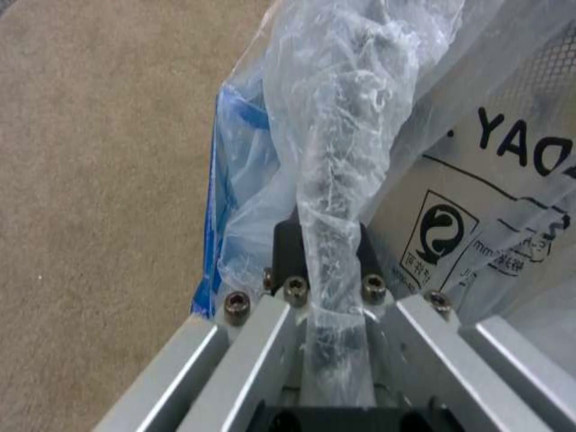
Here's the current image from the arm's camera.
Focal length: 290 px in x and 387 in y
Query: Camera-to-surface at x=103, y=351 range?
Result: 13.4 inches.
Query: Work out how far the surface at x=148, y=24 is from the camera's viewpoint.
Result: 20.4 inches.
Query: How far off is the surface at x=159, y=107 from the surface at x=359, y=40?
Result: 16.7 inches.
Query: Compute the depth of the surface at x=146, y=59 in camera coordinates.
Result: 19.0 inches.
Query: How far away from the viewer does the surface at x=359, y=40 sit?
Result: 4.1 inches.
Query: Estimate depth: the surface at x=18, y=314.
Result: 13.3 inches.
